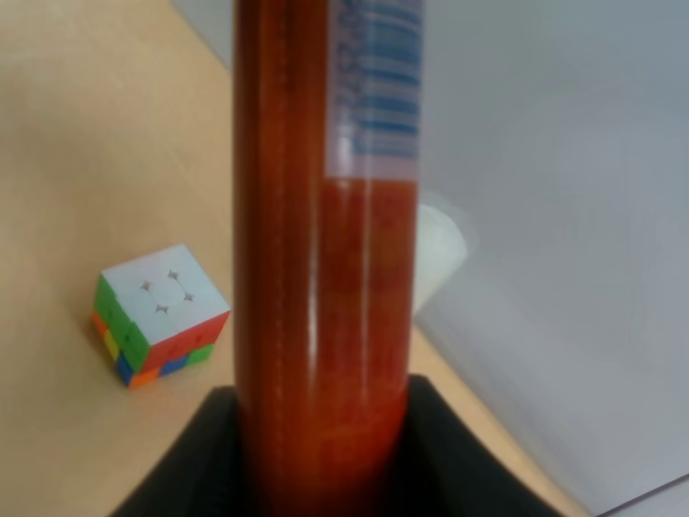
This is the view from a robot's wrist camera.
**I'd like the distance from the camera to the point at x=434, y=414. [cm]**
9.9 centimeters

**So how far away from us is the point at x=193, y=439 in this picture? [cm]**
9.2 centimeters

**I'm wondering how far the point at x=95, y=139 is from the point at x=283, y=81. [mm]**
478 millimeters

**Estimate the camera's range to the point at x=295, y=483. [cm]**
9.5 centimeters

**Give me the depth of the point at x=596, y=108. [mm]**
401 millimeters

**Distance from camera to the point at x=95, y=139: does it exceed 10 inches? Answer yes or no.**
Yes

